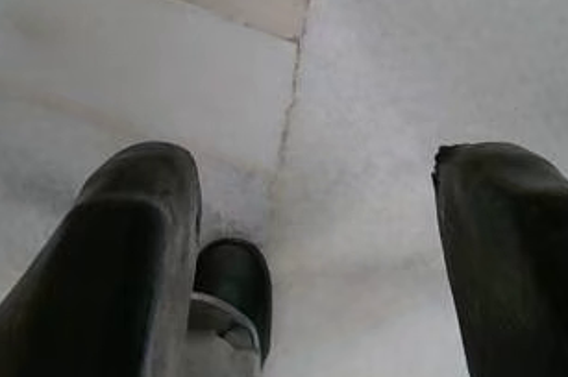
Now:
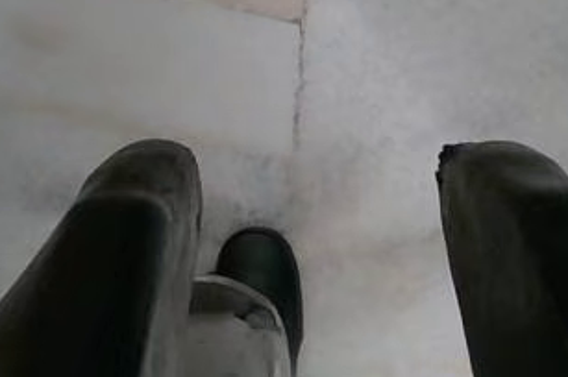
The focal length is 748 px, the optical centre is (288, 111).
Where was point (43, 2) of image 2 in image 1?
out of view
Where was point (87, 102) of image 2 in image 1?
[79, 98]
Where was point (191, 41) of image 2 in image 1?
[188, 48]
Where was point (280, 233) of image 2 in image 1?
[257, 247]
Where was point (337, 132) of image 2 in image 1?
[323, 153]
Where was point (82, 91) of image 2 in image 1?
[74, 86]
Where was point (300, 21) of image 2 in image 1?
[298, 40]
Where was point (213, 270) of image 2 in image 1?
[193, 280]
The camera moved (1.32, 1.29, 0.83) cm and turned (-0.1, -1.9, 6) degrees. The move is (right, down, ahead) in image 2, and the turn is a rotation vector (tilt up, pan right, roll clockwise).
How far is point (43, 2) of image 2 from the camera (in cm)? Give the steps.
In image 1: out of view, so can't triangulate
Depth ≈ 64.4 cm
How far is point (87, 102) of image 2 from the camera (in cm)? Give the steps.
In image 1: (79, 98)
Lens distortion: small
Corrected for the turn = (79, 98) rotated by (0.1, 1.9, -6) degrees = (105, 117)
Parallax in x = 105 - 87 = 18 px
Pixels from centre = 105 - 288 = -183 px
Depth = (focal length * move right - pixels from centre * move ahead) / parallax = (748 * 1.32 - (-183) * 0.83) / 18 = (987.36 - (-151.89)) / 18 = 1139.25 / 18 = 63.3 cm
